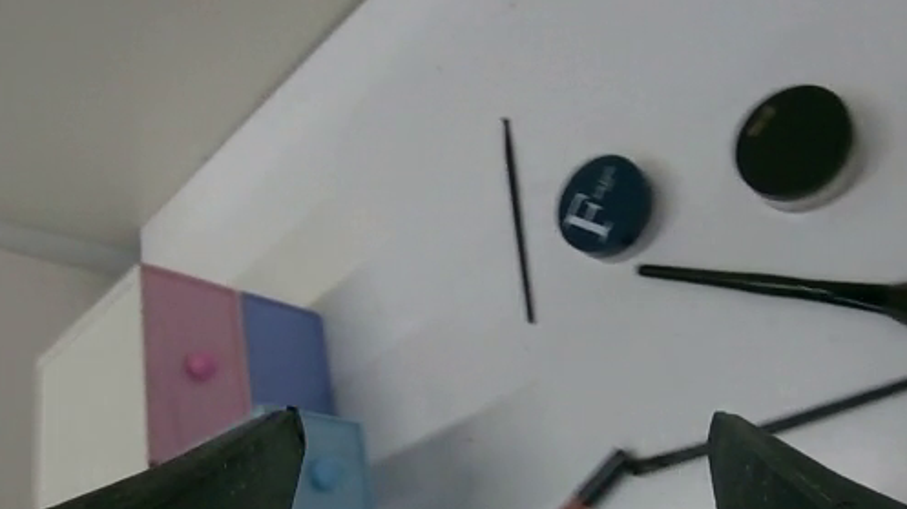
To slide the black compact @ 794,145 away from the blue-topped compact @ 606,205, which way should I push it, right or left, from the camera's view?

right

If depth keying removed only the more distant of the thin black stick @ 517,219 and the thin black wand @ 860,398, would the thin black wand @ 860,398 disappear from the picture?

no

If this photo were flipped vertically, top to bottom, would the black brush @ 805,290 be on the right or left side of the blue-topped compact @ 606,205?

right

Seen from the camera, in which direction would pushing the thin black stick @ 517,219 sideways first bring it nearer to the thin black wand @ 860,398: right or left?

right

Nudge the thin black wand @ 860,398 a little leftward in the picture: are the thin black stick @ 517,219 and the thin black wand @ 860,398 then closer together or further apart?

closer together

